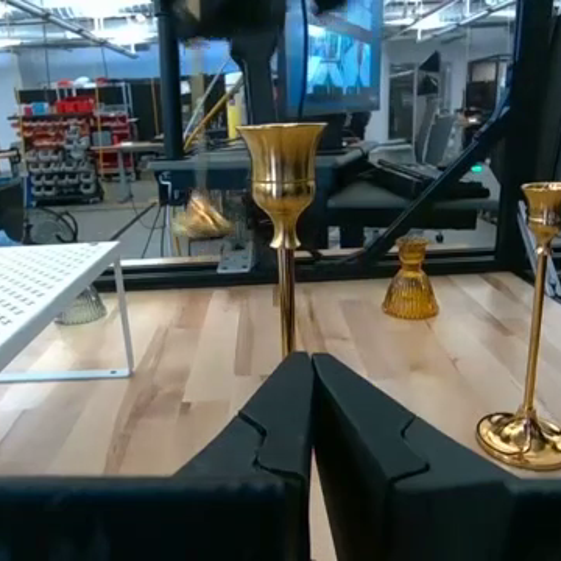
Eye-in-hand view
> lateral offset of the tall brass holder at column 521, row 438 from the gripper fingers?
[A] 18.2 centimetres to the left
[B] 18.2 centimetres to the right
B
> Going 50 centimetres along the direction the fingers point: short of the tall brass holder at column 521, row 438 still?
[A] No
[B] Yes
A
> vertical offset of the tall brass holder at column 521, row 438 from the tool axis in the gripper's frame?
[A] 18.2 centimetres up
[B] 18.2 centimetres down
B
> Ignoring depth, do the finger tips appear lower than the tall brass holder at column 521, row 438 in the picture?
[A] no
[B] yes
A
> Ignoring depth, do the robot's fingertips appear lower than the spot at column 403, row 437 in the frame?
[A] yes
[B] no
B
